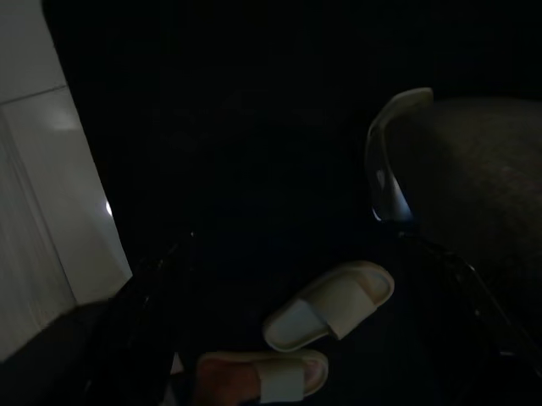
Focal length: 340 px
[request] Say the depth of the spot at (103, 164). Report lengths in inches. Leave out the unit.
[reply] 24.2
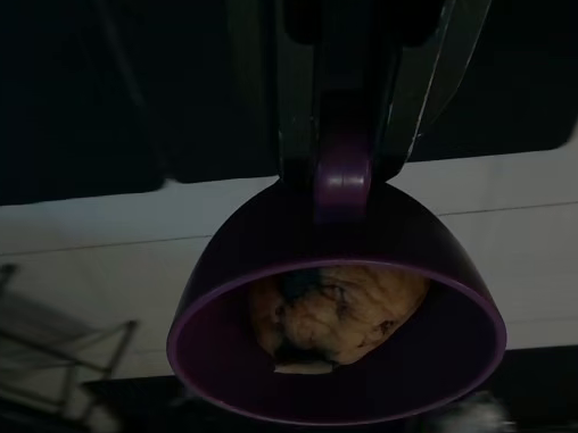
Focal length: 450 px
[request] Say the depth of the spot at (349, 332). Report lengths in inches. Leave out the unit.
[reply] 5.9
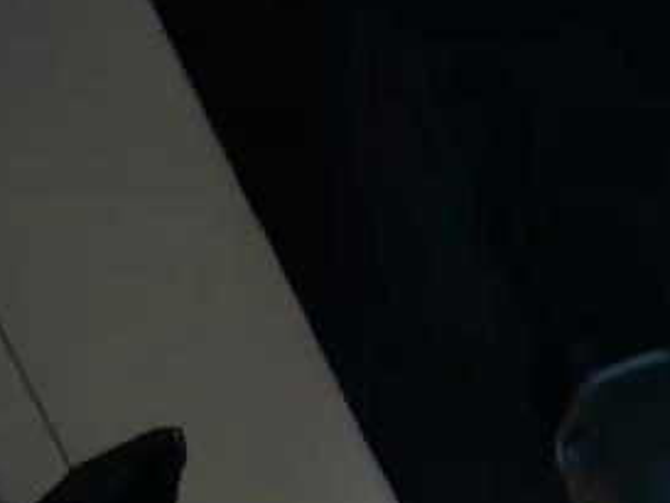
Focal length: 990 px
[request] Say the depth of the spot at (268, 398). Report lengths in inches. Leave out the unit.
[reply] 24.8
